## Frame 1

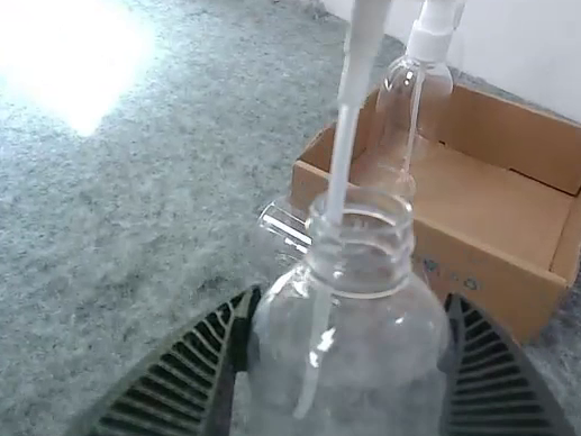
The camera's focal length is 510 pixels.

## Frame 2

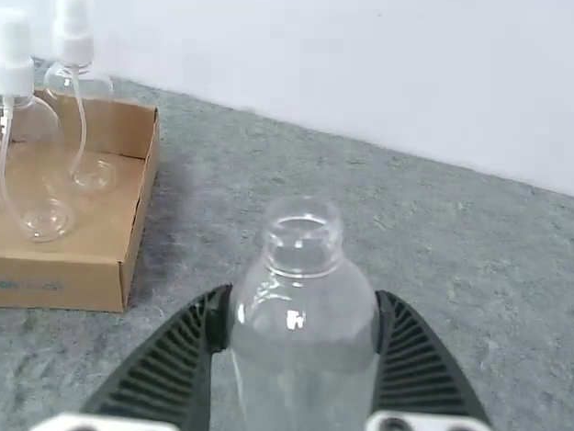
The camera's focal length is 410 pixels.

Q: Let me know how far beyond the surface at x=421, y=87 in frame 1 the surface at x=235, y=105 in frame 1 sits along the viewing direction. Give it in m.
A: 0.139 m
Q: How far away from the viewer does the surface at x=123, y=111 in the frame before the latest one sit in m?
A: 0.414 m
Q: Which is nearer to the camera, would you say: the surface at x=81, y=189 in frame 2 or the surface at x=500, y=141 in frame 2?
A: the surface at x=81, y=189 in frame 2
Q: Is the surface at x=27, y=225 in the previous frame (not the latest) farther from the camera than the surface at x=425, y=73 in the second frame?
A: no
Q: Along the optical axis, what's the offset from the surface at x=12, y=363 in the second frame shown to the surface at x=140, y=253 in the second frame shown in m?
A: 0.071 m
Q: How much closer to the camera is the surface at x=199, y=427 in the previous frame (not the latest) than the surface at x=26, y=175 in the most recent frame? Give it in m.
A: 0.237 m
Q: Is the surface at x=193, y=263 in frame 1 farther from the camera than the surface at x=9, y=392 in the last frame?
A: yes
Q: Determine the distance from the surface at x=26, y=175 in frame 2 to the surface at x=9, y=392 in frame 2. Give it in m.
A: 0.170 m
